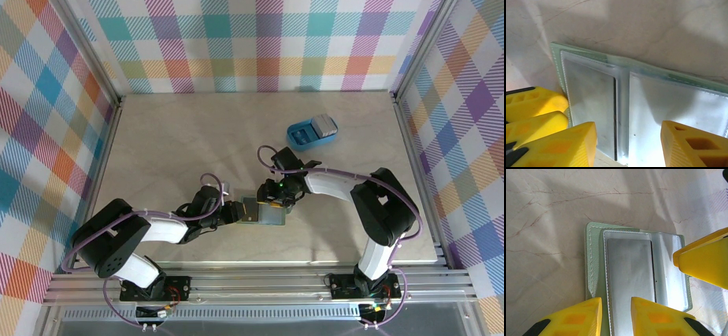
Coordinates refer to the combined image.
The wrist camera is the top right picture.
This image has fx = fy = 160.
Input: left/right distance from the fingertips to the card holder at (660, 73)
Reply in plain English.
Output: Compared with the fingertips, the card holder at (660, 73) sits off to the side by 1.7 cm to the right.
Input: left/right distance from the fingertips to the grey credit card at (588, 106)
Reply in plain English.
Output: Compared with the fingertips, the grey credit card at (588, 106) sits off to the side by 3.2 cm to the left.
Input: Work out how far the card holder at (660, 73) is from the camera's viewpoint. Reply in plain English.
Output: The range from the camera to the card holder at (660, 73) is 8.7 cm.
